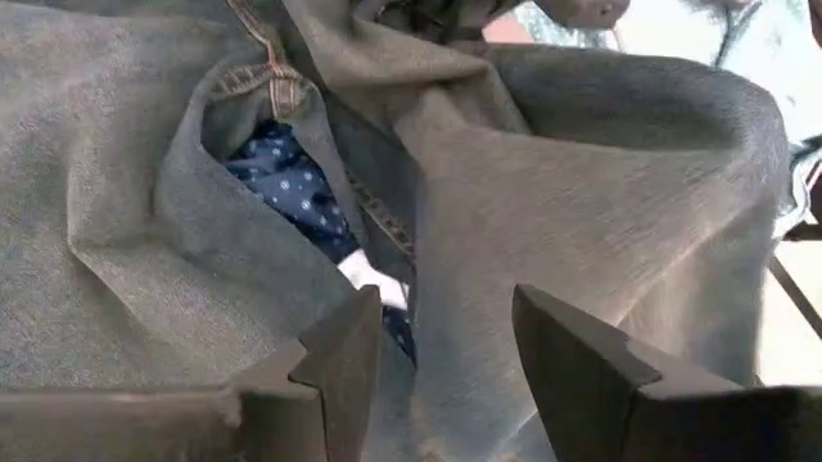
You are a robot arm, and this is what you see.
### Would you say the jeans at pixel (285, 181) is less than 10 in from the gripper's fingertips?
yes

